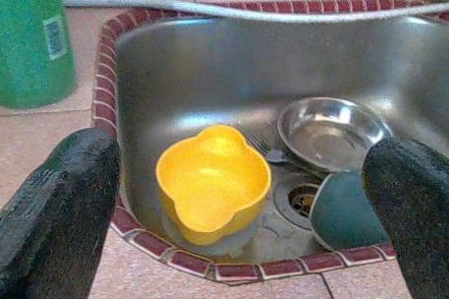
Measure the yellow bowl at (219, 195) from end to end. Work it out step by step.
True span ~ 10.8 cm
Endpoints: (191, 137), (239, 235)
Apparent span = sqrt((239 - 191)**2 + (235 - 137)**2) = 109 px
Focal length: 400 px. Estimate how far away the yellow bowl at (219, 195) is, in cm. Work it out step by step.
Depth = focal length * true span / apparent span = 400 * 10.8 / 109 = 39.6 cm
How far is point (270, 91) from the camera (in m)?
0.504
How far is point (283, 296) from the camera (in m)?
0.161
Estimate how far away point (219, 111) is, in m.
0.489
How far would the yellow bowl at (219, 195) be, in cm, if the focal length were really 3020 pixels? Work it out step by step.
Depth = focal length * true span / apparent span = 3020 * 10.8 / 109 = 299.2 cm
